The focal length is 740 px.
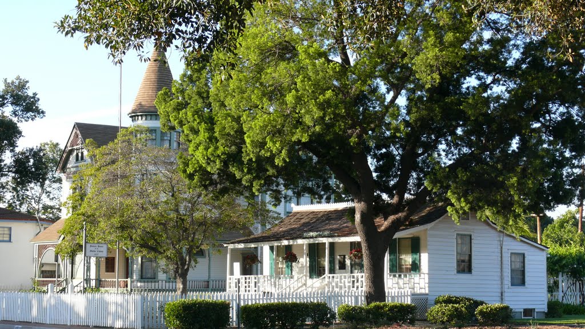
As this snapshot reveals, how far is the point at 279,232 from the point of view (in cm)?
3600

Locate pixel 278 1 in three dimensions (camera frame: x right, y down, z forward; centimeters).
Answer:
(-31, -362, 1653)

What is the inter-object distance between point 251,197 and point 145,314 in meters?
7.35

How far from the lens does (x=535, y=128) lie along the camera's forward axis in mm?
23578

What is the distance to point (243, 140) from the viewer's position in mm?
25094

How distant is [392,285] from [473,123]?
9.34 m

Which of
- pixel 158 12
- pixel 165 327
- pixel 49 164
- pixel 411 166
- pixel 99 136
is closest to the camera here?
pixel 158 12

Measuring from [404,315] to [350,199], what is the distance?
26.0 ft

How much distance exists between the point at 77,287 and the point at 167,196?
1576 centimetres

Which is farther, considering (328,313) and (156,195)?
(156,195)

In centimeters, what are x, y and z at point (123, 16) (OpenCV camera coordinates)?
(-327, -286, 1438)

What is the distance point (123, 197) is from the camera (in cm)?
3494

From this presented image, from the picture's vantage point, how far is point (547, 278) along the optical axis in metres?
36.2

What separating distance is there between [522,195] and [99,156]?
2220 cm

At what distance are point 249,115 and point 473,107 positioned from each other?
706 centimetres

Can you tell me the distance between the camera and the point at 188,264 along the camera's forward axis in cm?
3562

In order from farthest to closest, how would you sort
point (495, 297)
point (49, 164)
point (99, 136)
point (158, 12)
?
point (49, 164)
point (99, 136)
point (495, 297)
point (158, 12)

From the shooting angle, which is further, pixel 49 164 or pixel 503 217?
pixel 49 164

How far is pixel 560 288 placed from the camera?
3706 centimetres

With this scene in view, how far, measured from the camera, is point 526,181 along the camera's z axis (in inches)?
864

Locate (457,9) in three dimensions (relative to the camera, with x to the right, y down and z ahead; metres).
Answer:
(4.82, -4.52, 21.77)

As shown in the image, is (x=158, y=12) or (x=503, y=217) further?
(x=503, y=217)

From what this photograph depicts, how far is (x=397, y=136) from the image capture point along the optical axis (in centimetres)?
2452
